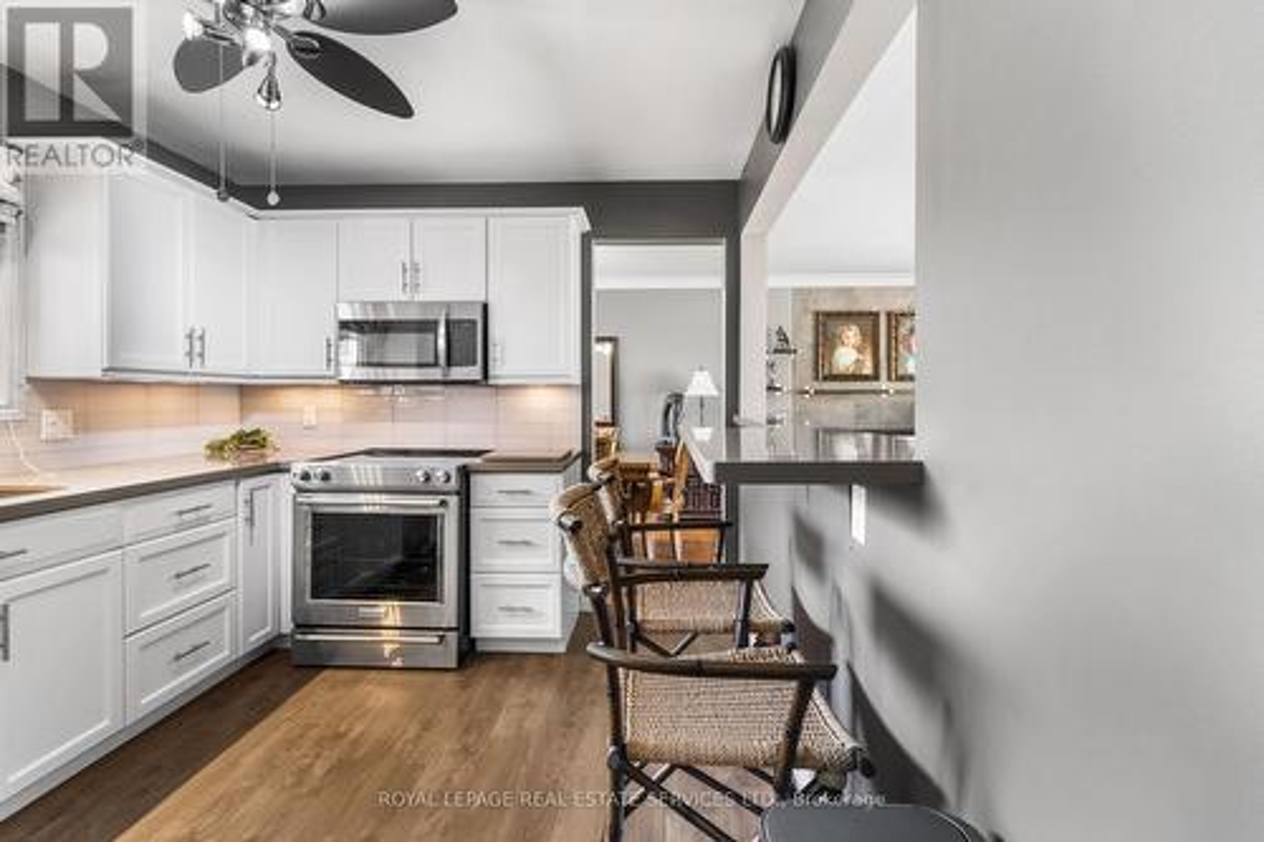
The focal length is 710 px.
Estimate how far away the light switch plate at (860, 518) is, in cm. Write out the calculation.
Opposite edges: (859, 485), (858, 543)
Physical size ≈ 12.2 cm
Apparent size = √((859 - 858)² + (543 - 485)²) = 58 px
Distance = focal length · physical size / apparent size = 710 · 12.2 / 58 = 149.3 cm
